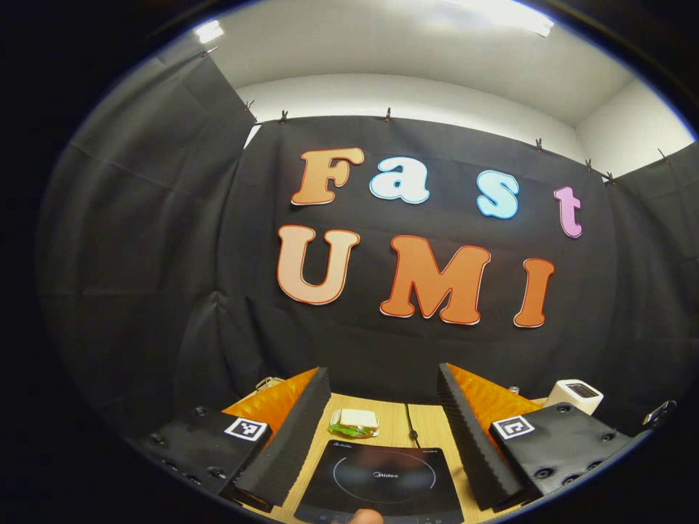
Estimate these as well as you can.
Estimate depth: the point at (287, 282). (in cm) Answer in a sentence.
In camera coordinates, the point at (287, 282) has a depth of 88.5 cm.
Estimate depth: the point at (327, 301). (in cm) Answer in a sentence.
In camera coordinates, the point at (327, 301) has a depth of 84.7 cm.
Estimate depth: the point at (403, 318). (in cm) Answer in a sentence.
In camera coordinates, the point at (403, 318) has a depth of 78.2 cm.
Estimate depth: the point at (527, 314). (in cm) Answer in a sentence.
In camera coordinates, the point at (527, 314) has a depth of 67.4 cm.
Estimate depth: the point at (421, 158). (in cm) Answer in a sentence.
In camera coordinates, the point at (421, 158) has a depth of 85.2 cm.
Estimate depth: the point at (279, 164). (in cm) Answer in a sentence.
In camera coordinates, the point at (279, 164) has a depth of 99.0 cm.
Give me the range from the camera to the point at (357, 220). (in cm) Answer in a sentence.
From the viewpoint of this photo, the point at (357, 220) is 85.2 cm away.
